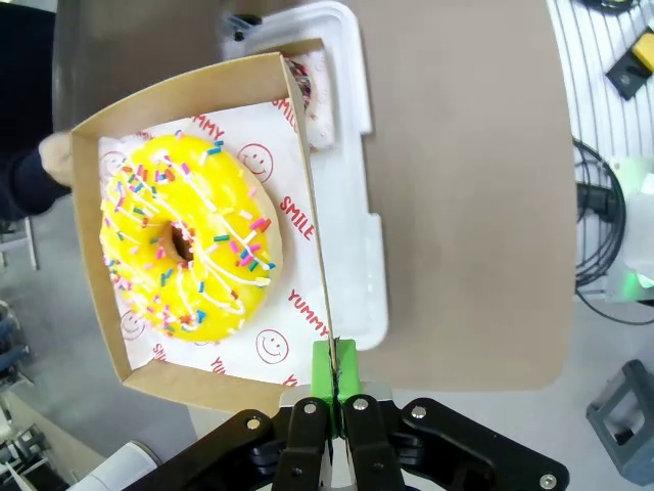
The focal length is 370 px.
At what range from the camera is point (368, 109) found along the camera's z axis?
1.374ft

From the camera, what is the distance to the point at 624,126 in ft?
1.428

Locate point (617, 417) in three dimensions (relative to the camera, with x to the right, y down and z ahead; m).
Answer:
(1.266, 0.729, 1.121)

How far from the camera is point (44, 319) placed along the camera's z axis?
2571 mm

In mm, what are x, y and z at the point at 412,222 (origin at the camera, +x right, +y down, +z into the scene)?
(108, -34, 454)

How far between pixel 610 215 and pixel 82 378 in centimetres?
343.1

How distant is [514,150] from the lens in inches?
15.43

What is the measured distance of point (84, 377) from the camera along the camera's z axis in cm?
249.1

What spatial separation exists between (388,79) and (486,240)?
0.768 ft

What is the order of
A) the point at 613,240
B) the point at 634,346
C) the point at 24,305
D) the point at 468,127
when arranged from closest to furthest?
the point at 468,127 < the point at 613,240 < the point at 634,346 < the point at 24,305

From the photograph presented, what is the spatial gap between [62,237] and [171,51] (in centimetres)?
238.9

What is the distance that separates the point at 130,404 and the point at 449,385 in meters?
2.604

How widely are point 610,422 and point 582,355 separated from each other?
1.401 feet

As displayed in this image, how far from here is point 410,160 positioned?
43.7cm

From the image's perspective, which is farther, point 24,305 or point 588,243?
point 24,305

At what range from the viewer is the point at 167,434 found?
7.251 ft

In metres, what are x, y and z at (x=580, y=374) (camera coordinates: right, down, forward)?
(1.004, 0.492, 1.156)

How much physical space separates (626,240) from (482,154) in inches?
11.89

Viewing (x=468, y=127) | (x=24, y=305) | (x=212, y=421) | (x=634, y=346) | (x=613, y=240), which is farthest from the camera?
(x=24, y=305)

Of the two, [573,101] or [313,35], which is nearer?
[313,35]

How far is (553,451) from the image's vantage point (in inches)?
49.10

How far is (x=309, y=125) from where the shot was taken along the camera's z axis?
1.477 ft
